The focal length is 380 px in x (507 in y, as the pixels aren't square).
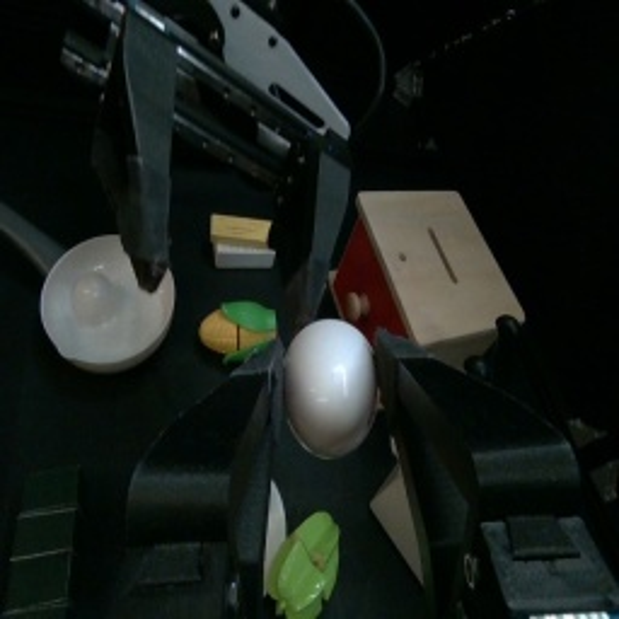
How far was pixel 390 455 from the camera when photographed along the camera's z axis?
1.302 feet

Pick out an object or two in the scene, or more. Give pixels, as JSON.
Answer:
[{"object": "white pan", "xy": [100, 303]}, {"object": "yellow-green toy", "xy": [238, 327]}]
